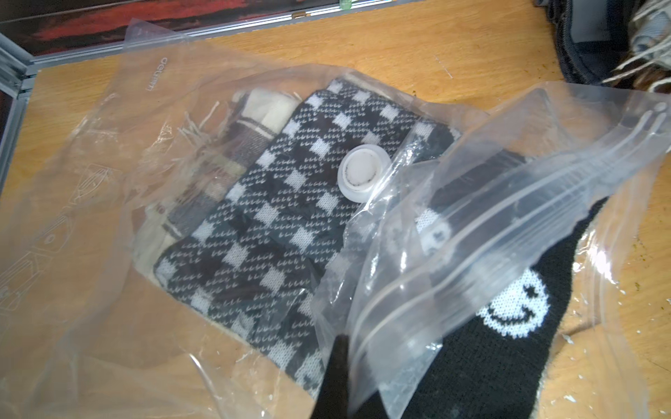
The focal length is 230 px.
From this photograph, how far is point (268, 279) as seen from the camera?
0.19m

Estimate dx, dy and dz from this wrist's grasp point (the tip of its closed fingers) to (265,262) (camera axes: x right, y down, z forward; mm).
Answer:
(-62, -8, 102)

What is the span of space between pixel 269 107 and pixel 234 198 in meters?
0.11

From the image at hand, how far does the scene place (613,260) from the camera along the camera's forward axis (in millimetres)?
258

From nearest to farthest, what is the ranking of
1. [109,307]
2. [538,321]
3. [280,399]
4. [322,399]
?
[322,399]
[538,321]
[280,399]
[109,307]

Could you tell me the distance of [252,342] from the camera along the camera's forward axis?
0.18 metres

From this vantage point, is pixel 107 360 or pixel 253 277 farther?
pixel 107 360

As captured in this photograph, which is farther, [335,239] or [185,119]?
[185,119]

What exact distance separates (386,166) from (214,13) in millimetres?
403

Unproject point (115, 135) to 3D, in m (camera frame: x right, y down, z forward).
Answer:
(-0.306, -0.094, 0.319)

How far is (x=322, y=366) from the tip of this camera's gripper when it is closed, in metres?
0.10

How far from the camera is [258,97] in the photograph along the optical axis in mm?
266

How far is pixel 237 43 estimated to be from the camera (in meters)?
0.38

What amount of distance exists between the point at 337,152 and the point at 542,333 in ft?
0.69

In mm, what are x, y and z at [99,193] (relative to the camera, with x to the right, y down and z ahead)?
(-297, -18, 290)

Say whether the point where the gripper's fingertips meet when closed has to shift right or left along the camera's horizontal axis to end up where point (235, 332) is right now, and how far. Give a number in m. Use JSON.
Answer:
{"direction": "left", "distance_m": 0.081}

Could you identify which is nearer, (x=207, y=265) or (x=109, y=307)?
(x=207, y=265)

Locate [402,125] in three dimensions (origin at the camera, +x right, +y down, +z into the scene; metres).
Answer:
(0.064, -0.078, 0.236)

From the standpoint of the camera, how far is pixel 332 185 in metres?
0.22

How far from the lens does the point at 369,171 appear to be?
0.672 ft

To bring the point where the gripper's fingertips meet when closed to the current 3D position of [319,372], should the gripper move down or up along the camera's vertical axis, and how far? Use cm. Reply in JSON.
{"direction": "down", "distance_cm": 6.4}

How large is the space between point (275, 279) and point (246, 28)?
0.40 m

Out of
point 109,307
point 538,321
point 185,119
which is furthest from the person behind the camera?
point 185,119

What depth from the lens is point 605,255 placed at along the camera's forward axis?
0.850ft

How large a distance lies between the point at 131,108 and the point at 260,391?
1.269 feet

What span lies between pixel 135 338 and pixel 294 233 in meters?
0.20

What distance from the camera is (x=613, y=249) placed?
0.26 m
